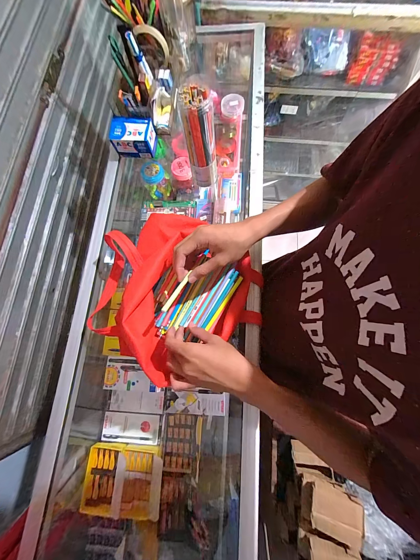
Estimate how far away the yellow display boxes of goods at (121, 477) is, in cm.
52.0
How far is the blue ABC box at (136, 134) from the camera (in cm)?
51.6
